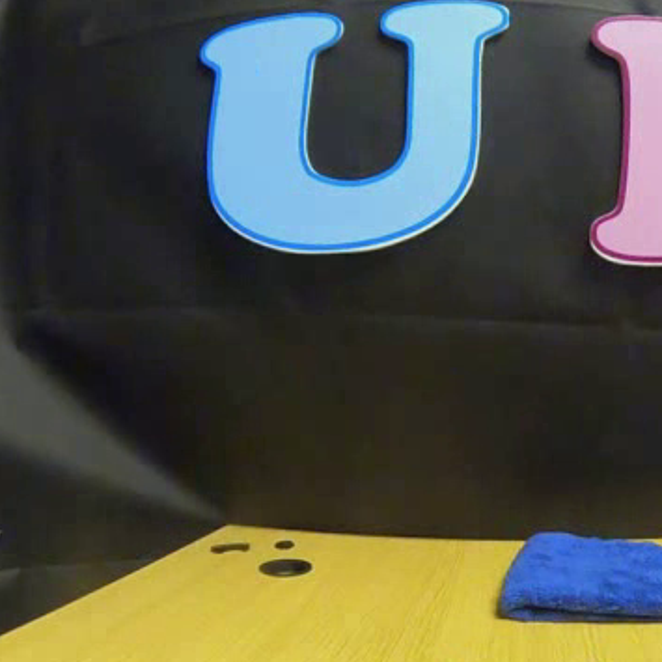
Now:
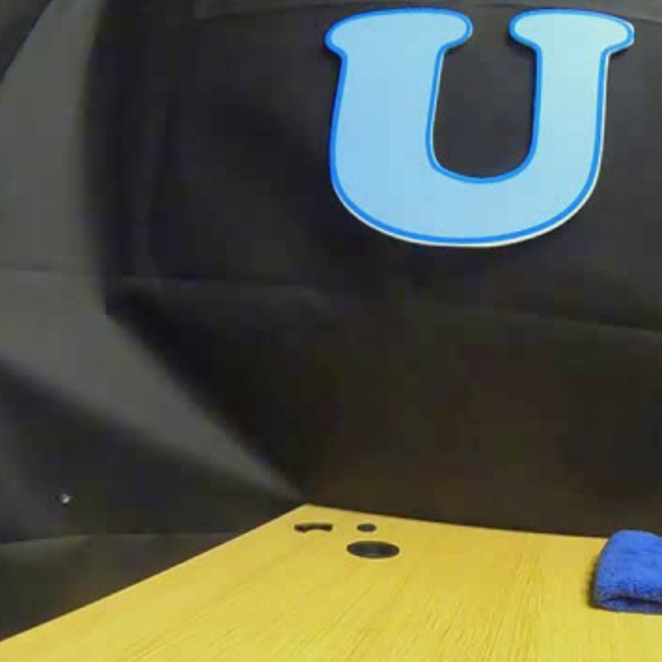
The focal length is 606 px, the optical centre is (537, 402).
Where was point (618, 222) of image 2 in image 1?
[503, 213]
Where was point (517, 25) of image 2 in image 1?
[389, 20]
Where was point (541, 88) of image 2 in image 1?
[414, 82]
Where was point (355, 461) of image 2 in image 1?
[269, 478]
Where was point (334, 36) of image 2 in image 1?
[209, 50]
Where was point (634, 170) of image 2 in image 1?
[517, 158]
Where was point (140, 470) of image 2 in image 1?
[63, 502]
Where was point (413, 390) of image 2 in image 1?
[311, 402]
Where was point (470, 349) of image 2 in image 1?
[363, 356]
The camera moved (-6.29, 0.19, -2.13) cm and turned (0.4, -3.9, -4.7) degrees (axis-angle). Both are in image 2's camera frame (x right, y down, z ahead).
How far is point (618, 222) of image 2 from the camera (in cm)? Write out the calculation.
Match in image 1: (503, 213)
Lens distortion: too large to triangulate
Estimated depth: about 61.1 cm
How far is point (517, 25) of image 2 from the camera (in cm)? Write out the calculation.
Match in image 1: (389, 20)
Lens distortion: too large to triangulate
Estimated depth: about 54.6 cm
